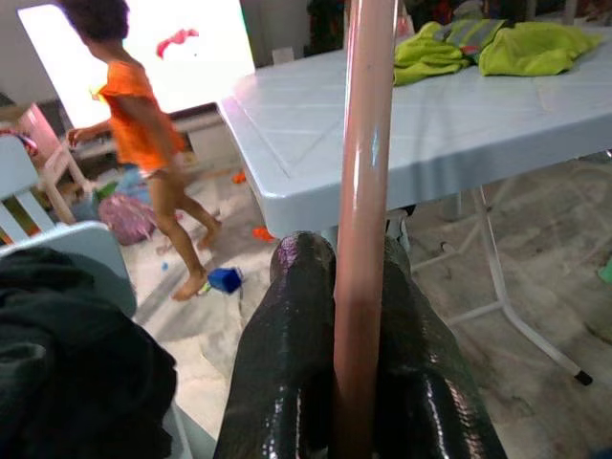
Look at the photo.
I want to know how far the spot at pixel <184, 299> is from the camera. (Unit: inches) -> 53.9 inches.
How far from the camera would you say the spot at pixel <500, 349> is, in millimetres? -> 988 millimetres.
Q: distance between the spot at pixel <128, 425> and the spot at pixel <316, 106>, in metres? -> 0.433 metres.
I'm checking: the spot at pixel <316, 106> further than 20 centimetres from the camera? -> Yes.
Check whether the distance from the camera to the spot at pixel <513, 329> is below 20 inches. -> No.
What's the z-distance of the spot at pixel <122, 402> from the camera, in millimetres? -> 398 millimetres.
